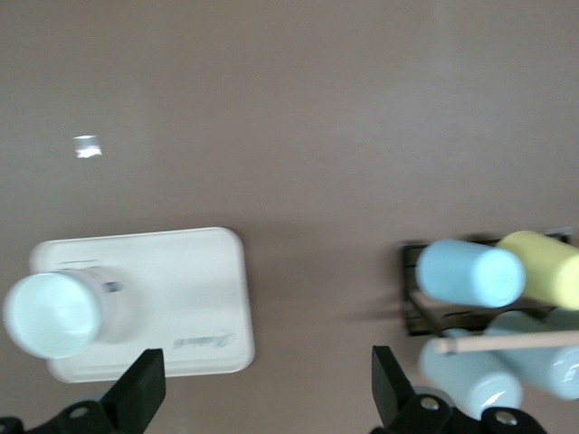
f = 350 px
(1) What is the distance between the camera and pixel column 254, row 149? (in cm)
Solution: 48.7 centimetres
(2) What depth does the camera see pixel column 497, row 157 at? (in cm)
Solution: 47.7 centimetres
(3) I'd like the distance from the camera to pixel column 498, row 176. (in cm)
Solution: 48.0 centimetres
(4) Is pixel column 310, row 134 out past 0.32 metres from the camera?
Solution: yes
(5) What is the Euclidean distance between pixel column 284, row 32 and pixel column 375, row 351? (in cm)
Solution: 44.9 centimetres
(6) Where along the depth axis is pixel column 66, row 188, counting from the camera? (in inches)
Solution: 19.9 inches
